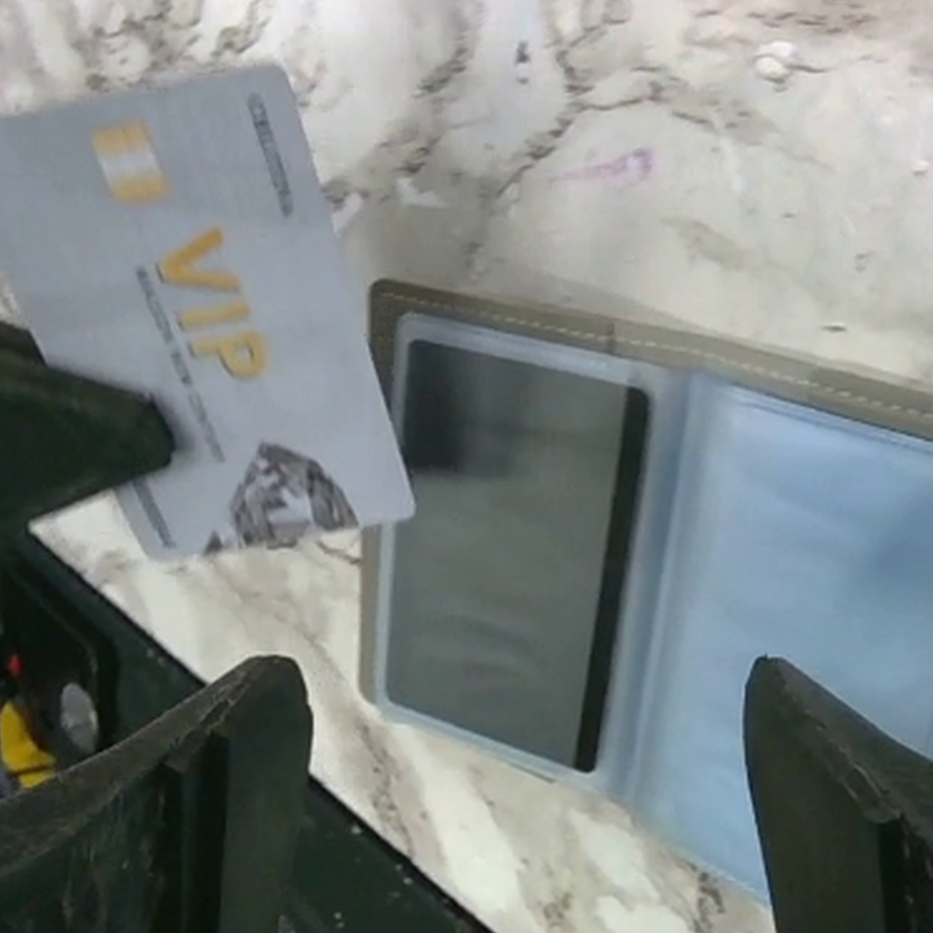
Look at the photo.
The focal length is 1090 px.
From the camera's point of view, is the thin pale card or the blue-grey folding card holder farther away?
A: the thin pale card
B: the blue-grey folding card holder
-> B
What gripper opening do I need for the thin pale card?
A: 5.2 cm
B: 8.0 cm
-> A
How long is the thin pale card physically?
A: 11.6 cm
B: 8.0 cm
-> B
